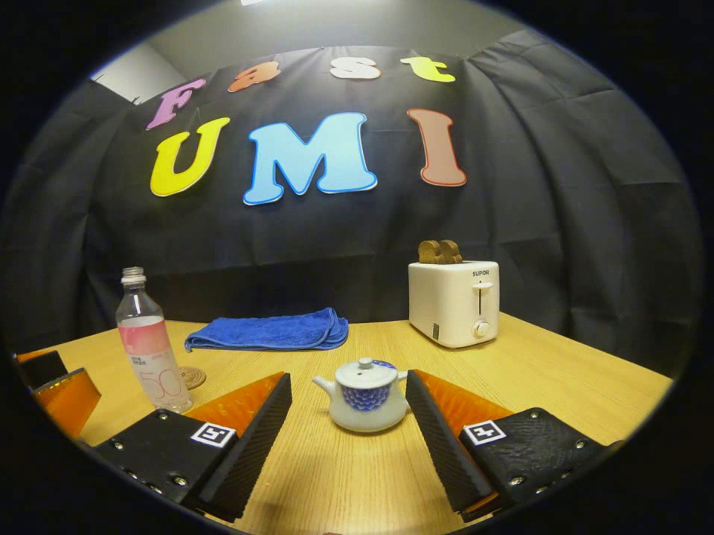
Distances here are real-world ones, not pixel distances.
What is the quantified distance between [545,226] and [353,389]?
2.528 feet

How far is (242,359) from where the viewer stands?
37.7 cm

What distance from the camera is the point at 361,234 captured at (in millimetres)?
580

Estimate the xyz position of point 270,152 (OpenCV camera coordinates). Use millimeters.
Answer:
(-237, -367, 563)

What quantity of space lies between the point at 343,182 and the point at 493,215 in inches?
17.51

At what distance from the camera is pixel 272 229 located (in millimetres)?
564

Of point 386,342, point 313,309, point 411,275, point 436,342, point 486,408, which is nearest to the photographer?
point 486,408

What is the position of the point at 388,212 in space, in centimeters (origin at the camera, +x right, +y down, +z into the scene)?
(8.0, -15.6, 58.2)

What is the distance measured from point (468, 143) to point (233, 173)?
71.7cm

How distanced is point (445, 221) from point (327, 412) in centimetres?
57.2

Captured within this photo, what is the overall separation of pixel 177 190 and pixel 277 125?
1.226 feet

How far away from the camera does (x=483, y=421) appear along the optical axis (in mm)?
73

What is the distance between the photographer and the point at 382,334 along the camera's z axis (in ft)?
1.652

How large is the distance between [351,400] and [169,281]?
660 mm

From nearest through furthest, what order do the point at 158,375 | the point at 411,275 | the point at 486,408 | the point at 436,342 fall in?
the point at 486,408
the point at 158,375
the point at 436,342
the point at 411,275

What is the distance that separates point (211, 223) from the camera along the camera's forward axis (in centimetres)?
54.9

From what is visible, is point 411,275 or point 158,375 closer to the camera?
point 158,375

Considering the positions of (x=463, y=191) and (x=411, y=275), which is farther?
(x=463, y=191)

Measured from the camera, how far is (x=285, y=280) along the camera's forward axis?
1.891 feet

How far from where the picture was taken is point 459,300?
0.367m

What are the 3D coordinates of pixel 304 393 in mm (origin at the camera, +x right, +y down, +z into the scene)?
(-68, 190, 270)

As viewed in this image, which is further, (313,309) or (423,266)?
(313,309)

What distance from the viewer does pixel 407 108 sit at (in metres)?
0.588
